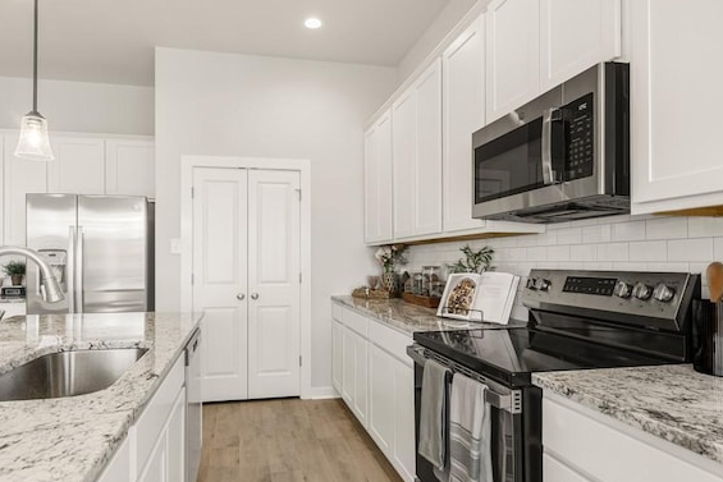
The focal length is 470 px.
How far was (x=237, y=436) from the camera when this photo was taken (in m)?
3.15

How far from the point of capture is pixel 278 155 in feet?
13.5

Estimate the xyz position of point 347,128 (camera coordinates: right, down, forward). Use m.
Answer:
(-0.13, -1.03, 4.30)

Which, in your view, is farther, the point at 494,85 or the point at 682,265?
the point at 494,85

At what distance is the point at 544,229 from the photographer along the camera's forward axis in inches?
89.3

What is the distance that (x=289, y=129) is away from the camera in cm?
416

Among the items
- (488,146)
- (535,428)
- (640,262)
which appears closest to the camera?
(535,428)

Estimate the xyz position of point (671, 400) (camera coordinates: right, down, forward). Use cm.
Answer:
(68, 35, 106)

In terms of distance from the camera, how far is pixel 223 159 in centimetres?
397

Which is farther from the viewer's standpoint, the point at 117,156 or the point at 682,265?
the point at 117,156

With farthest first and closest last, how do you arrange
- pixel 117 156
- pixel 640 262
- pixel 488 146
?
pixel 117 156 > pixel 488 146 > pixel 640 262

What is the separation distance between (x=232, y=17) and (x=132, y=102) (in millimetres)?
1926

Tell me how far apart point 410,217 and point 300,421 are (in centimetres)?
173

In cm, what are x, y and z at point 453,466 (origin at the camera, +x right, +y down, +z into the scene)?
(31, 76, 159)

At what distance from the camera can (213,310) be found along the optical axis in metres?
3.93

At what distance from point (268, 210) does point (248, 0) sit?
1633 mm

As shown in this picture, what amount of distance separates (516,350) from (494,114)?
1.03 meters

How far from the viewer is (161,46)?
3.89m

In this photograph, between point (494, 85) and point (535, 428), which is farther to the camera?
point (494, 85)

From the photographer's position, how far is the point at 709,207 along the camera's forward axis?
1.26 meters

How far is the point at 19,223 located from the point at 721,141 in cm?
497

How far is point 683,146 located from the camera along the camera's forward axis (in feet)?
4.08

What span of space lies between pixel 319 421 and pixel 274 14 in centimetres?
302
